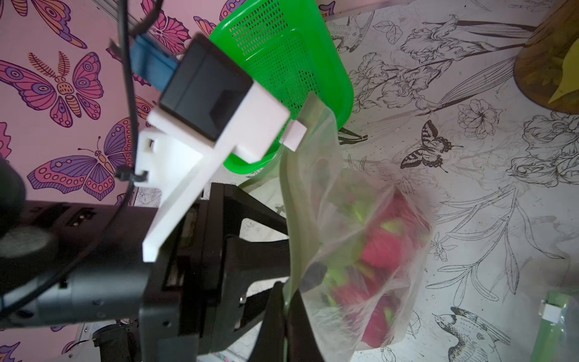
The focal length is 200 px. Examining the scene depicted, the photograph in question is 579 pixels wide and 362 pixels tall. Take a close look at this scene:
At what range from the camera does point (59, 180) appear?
1.760 feet

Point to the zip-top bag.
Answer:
(360, 238)

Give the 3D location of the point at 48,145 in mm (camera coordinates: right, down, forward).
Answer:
(-598, -76, 514)

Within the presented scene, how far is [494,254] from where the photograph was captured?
286mm

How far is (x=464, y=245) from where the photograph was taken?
0.300 meters

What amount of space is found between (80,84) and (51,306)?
0.723m

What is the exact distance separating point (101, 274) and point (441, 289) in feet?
1.297

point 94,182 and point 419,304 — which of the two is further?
point 94,182

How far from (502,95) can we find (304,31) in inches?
15.61

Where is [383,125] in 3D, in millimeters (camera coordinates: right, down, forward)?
(187, -92, 382)

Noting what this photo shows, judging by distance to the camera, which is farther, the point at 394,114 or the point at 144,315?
the point at 394,114

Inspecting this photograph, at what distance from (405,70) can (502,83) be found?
143 millimetres

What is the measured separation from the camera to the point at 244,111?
8.3cm

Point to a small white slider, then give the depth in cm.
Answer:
[294,138], 11.9 cm

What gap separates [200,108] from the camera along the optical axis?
0.259 feet

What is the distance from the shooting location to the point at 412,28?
40.0 cm

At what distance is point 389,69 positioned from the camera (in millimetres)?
401

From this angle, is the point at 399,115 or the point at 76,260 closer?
the point at 76,260

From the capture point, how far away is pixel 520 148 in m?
0.299
